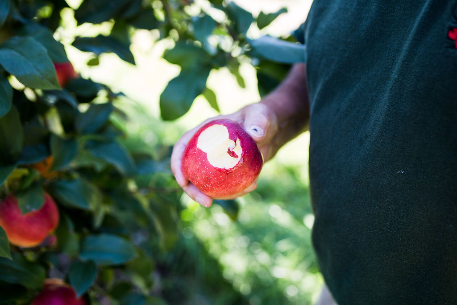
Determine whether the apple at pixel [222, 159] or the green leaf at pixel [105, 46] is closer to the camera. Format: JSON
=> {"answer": "apple"}
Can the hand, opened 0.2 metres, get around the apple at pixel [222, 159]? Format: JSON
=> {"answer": true}
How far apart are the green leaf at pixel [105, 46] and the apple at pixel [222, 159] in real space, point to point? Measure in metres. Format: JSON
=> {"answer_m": 0.24}
